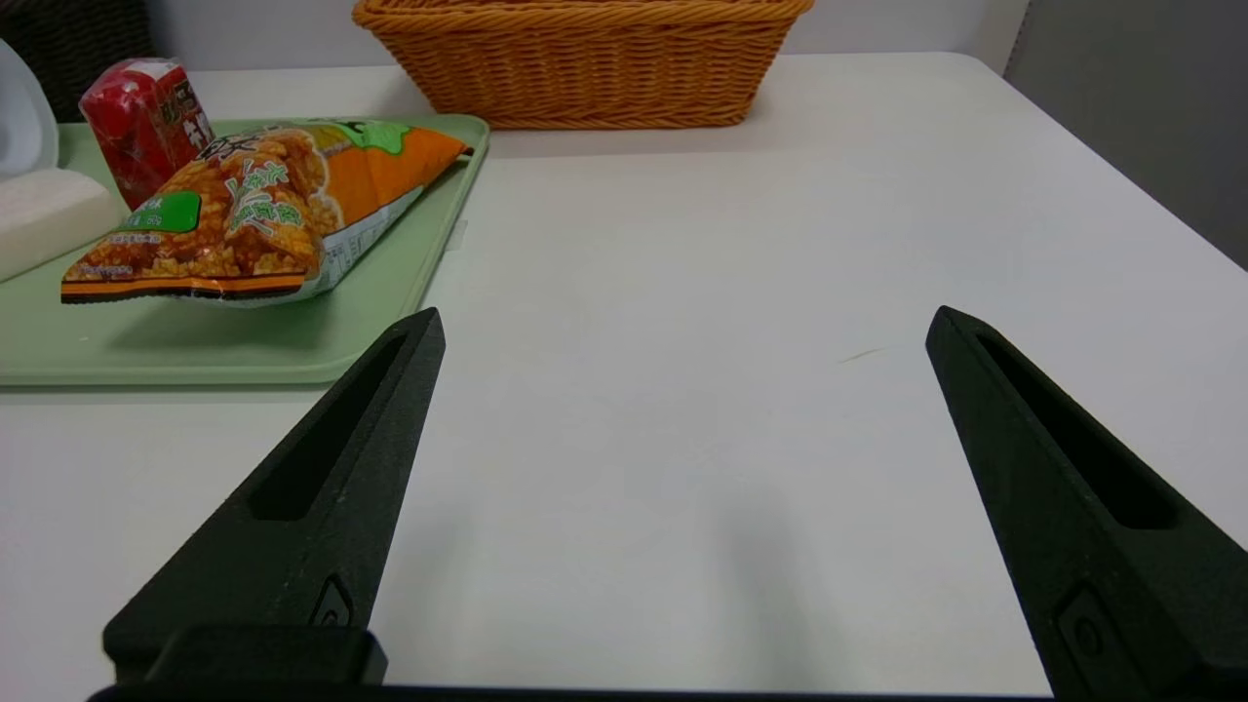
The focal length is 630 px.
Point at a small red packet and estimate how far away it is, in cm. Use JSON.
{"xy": [140, 108], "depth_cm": 28.0}
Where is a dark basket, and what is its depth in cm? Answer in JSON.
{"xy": [71, 37], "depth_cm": 44.8}
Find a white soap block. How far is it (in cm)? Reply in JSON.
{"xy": [58, 208], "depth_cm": 33.4}
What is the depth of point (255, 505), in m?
0.074
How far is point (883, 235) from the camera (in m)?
0.338
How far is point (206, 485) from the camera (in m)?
0.226
